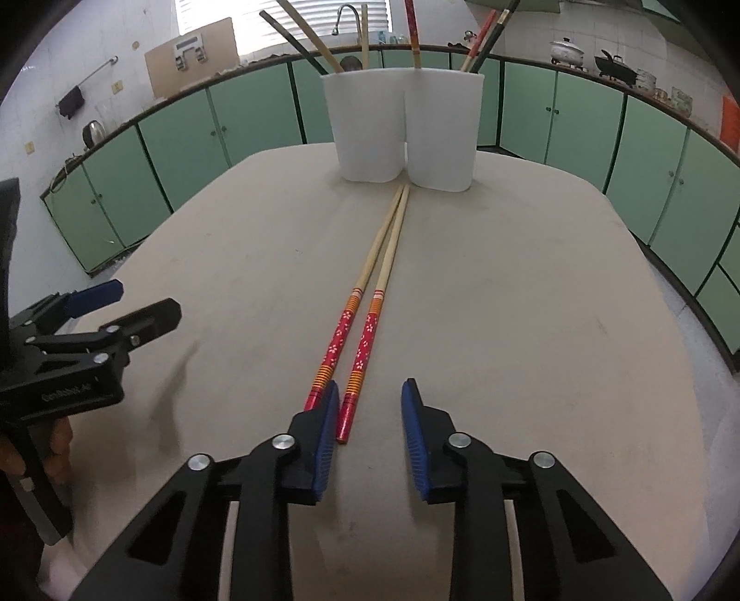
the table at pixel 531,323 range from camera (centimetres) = 14.4
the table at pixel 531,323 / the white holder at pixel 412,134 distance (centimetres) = 19.7
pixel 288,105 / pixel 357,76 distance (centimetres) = 138.4
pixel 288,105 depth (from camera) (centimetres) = 115.4
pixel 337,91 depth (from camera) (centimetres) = 20.1
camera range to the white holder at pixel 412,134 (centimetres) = 22.4
